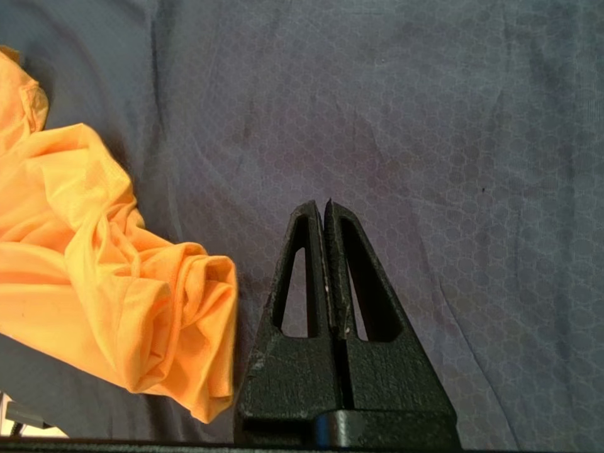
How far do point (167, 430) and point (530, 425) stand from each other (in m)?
0.214

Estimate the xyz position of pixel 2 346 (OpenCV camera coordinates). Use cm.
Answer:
(-29.3, 11.7, 38.0)

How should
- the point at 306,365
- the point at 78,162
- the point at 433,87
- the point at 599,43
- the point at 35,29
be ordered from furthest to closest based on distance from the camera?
the point at 35,29 > the point at 78,162 > the point at 433,87 > the point at 599,43 > the point at 306,365

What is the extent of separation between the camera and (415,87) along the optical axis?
0.219 m

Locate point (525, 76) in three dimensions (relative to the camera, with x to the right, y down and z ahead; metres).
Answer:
(0.106, -0.071, 0.193)

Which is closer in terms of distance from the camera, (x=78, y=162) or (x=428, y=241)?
(x=428, y=241)

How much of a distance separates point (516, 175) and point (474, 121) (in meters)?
0.034

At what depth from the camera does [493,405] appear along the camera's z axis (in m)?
0.174

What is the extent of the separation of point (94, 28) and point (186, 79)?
156 millimetres

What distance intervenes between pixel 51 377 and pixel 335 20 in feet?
1.184

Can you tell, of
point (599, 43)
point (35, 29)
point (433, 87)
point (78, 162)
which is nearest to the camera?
point (599, 43)

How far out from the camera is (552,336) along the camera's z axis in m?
0.168

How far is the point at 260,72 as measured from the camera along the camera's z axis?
270 millimetres

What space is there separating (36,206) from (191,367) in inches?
9.65

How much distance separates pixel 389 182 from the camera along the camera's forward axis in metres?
0.218

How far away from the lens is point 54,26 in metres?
0.421

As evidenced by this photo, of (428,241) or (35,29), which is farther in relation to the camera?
(35,29)

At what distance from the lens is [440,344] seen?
7.49 inches

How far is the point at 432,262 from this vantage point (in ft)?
0.655

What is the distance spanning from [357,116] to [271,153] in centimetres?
5.8

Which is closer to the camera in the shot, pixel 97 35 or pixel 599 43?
pixel 599 43

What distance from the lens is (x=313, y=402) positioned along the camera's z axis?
7.3cm

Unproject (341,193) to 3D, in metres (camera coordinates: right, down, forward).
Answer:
(0.023, -0.019, 0.231)
